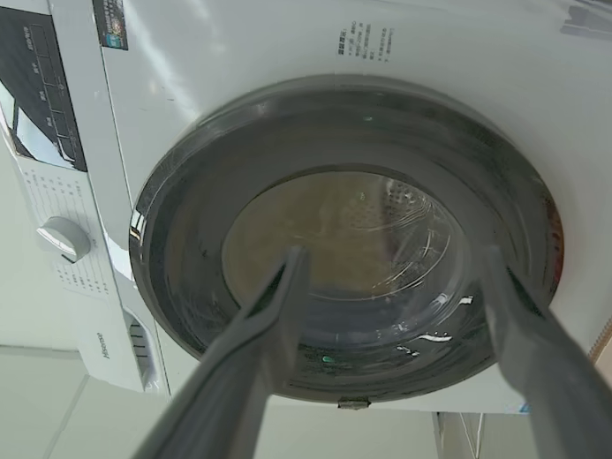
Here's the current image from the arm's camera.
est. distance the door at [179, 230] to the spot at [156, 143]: 90 millimeters
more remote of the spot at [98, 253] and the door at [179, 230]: The spot at [98, 253]
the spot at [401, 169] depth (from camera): 418 millimeters
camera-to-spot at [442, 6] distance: 358 millimeters
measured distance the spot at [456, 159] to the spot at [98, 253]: 435 millimeters
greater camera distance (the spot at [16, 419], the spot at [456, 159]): The spot at [16, 419]
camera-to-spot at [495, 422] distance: 1142 millimeters
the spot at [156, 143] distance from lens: 461 millimeters
